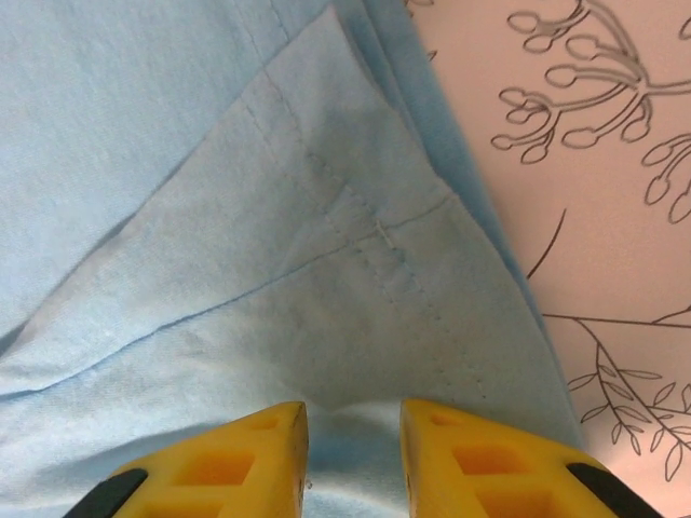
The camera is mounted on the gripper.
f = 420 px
lateral correction for the cloth at (454, 281) - right
forward gripper travel left to the cloth at (454, 281) - 0.6cm
vertical error from the gripper axis to the cloth at (454, 281), wrist view - up by 3.1cm
